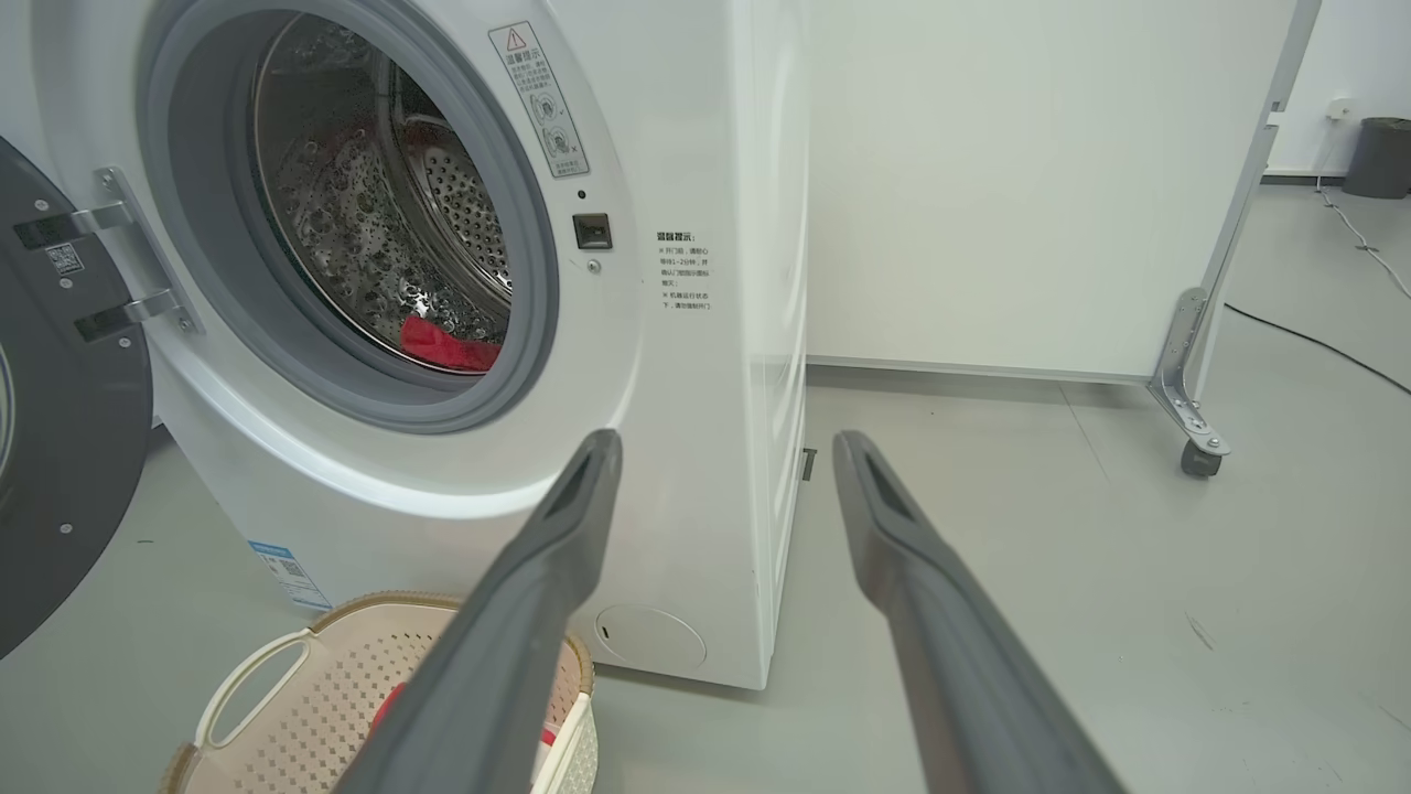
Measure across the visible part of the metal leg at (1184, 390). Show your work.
True size: about 23.6 cm
Endpoints: (1174, 313), (1197, 475)
Size in the image = sqrt((1197 - 1174)^2 + (475 - 313)^2) = 164 px
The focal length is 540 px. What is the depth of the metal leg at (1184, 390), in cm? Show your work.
Depth = focal length * true size / size in the image = 540 * 23.6 / 164 = 77.7 cm
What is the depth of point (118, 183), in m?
0.368
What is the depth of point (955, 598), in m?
0.076
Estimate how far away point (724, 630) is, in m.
0.473
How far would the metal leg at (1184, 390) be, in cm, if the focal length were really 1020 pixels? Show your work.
Depth = focal length * true size / size in the image = 1020 * 23.6 / 164 = 146.8 cm
